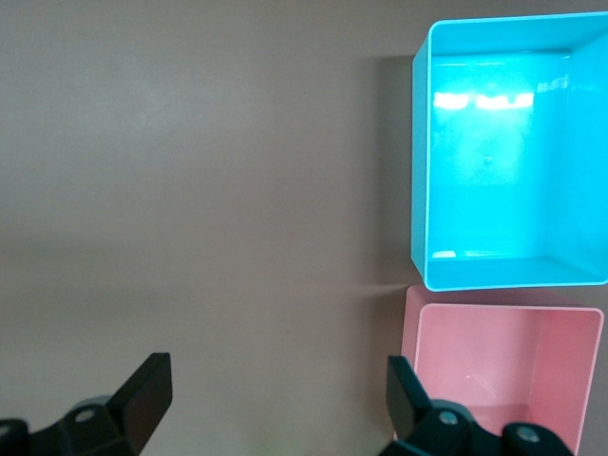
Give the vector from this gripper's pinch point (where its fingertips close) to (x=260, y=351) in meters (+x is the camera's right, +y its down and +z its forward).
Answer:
(-0.065, 0.145, 0.449)

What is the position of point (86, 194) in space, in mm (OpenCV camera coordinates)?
(-337, -54, 560)

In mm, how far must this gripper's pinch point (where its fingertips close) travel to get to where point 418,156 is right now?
414

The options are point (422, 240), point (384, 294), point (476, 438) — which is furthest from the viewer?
point (384, 294)

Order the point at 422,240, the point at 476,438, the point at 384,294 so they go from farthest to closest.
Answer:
the point at 384,294
the point at 422,240
the point at 476,438

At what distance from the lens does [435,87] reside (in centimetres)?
52.9

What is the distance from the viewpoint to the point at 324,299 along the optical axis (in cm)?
59.3

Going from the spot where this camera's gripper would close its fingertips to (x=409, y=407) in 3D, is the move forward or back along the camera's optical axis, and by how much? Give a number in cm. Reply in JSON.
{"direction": "back", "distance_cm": 4.9}

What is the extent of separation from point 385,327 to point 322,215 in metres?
0.215

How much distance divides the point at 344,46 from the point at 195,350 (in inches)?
20.79

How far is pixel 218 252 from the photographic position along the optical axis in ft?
1.895

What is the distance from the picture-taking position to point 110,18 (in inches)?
20.15

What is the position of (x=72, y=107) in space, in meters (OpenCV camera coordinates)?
(-0.344, -0.179, 0.535)

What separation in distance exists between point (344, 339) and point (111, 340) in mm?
388

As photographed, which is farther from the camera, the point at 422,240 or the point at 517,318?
the point at 517,318

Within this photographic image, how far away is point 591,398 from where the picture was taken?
629 millimetres

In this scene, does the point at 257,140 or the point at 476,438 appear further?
the point at 257,140

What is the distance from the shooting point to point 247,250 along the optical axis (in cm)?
57.6

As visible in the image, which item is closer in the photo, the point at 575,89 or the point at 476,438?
the point at 476,438

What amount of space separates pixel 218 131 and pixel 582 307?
56.4cm

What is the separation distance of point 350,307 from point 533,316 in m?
0.304

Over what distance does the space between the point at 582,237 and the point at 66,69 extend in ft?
2.534

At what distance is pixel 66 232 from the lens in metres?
0.573

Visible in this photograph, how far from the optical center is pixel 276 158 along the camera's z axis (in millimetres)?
548

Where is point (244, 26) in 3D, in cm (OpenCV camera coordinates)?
(-8.7, -28.5, 51.2)

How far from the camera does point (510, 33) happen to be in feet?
1.466

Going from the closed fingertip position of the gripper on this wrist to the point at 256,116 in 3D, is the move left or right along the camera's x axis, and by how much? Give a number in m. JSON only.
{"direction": "left", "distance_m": 0.061}
